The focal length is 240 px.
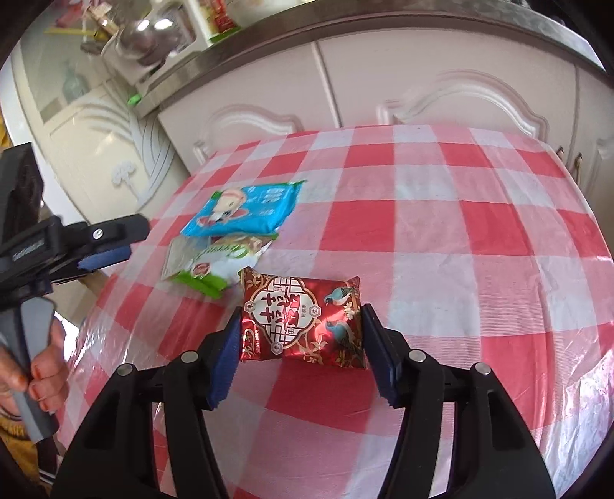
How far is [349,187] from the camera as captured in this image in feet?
0.69

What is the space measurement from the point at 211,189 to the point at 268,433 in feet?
1.00

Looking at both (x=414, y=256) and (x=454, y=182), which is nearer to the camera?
(x=414, y=256)

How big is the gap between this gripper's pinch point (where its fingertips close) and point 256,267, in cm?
6.8

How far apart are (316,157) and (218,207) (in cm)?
13.2

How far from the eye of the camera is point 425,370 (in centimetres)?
6.5

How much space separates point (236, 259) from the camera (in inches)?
6.38

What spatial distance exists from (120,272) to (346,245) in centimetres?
31.0

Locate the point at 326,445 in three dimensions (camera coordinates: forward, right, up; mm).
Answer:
(86, 11, -96)

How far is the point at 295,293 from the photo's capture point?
114 mm

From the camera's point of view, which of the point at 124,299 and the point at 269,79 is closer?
the point at 124,299

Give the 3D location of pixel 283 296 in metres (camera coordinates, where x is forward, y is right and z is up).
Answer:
(0.113, -0.010, -0.022)

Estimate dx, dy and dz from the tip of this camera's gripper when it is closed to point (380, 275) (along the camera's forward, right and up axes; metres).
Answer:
(0.013, 0.047, 0.021)

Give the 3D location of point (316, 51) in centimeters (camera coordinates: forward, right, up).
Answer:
(23.9, 1.8, 27.6)

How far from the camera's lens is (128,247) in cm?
11.7

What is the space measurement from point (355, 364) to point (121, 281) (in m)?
0.31

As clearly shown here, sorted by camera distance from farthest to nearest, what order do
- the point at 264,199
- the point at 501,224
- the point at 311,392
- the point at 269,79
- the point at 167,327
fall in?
the point at 269,79, the point at 264,199, the point at 167,327, the point at 501,224, the point at 311,392

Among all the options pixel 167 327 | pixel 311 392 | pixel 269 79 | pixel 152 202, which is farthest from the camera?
pixel 152 202

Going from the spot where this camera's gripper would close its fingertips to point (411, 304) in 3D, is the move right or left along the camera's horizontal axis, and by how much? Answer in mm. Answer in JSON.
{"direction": "right", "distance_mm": 61}

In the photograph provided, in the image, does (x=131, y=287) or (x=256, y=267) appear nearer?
(x=256, y=267)

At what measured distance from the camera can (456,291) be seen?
4.57 inches

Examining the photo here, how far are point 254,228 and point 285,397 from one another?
0.424 feet

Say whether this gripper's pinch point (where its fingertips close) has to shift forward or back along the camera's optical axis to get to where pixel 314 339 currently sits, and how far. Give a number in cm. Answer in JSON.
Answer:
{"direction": "back", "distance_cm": 2.5}

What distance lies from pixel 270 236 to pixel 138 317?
0.529 ft

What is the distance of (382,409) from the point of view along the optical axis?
3.57 inches

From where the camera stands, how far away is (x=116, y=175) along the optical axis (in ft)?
1.36

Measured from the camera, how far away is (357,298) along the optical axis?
0.11 metres
